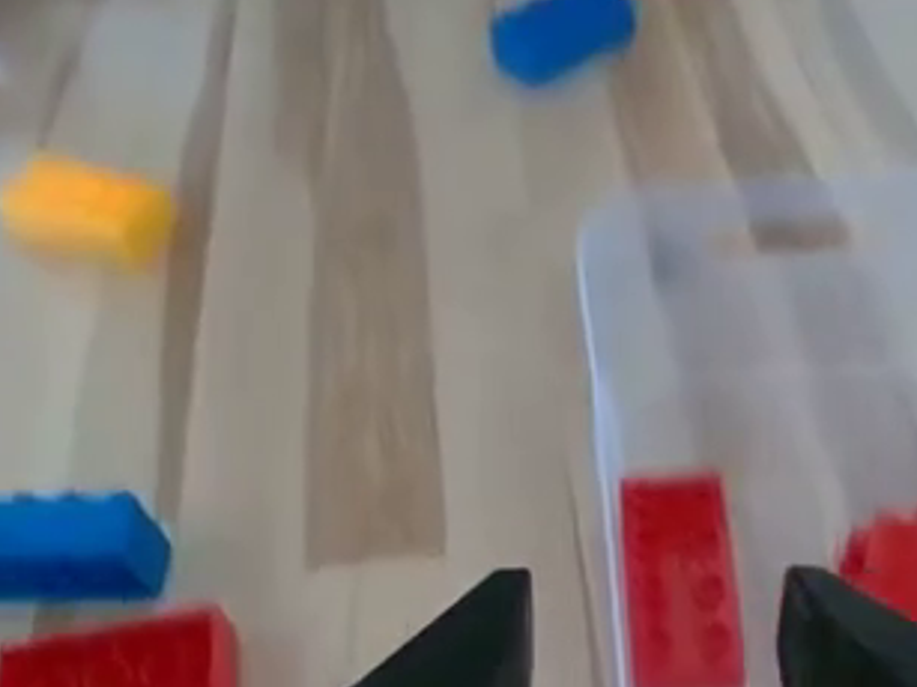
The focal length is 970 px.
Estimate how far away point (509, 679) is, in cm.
8.3
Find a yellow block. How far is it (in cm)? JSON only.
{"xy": [79, 207], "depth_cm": 38.6}
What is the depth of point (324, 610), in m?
0.30
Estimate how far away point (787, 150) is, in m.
0.42
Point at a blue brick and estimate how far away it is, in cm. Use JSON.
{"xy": [31, 548], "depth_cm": 28.7}
